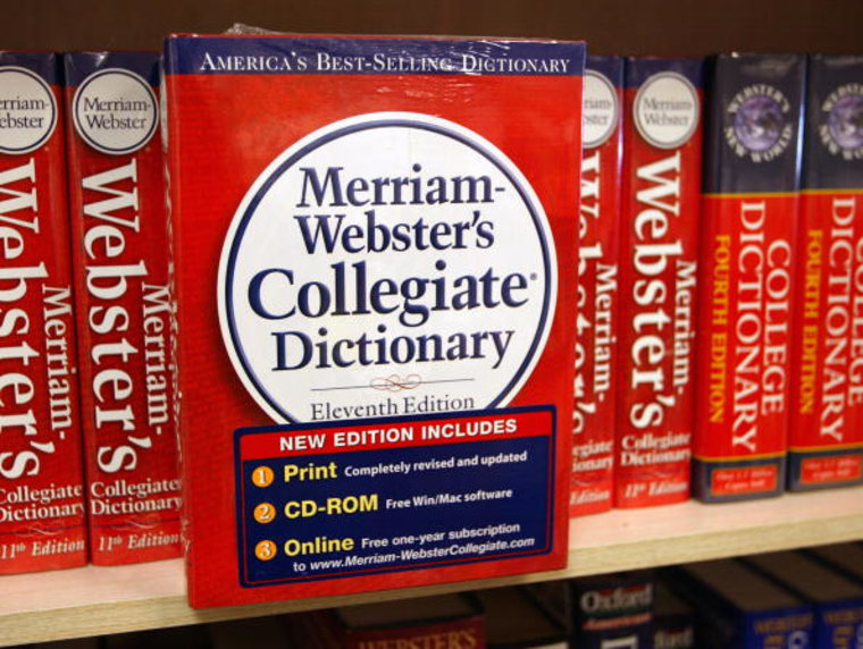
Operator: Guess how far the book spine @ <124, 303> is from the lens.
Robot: 0.721 meters.
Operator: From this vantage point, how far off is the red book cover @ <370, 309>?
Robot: 0.685 meters.
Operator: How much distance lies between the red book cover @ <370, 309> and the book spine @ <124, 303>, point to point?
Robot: 0.127 meters.
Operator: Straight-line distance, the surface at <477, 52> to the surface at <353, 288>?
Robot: 0.123 meters.
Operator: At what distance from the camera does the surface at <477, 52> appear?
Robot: 0.683 meters.
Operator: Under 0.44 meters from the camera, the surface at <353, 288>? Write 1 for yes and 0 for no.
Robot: 0
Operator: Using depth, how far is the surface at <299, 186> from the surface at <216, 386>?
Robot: 0.098 meters.
